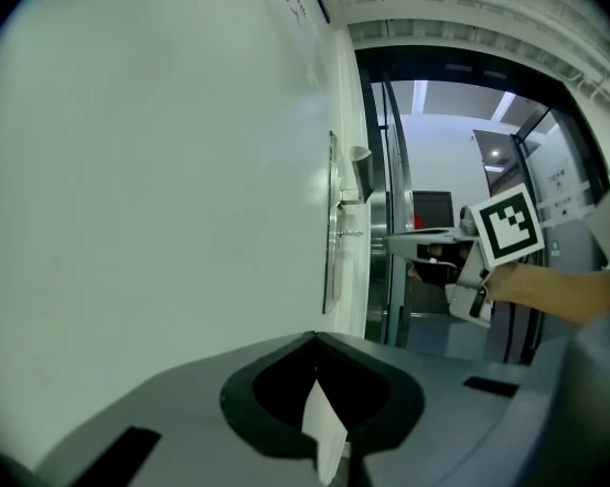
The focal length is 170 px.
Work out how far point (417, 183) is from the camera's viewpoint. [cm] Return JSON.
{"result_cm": 282}
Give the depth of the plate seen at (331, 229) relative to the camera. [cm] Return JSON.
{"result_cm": 27}
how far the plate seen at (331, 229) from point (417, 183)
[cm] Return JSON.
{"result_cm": 357}
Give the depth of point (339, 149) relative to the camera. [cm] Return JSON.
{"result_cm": 32}
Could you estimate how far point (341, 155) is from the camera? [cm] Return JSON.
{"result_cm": 34}
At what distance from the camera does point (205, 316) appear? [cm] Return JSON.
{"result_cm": 8}
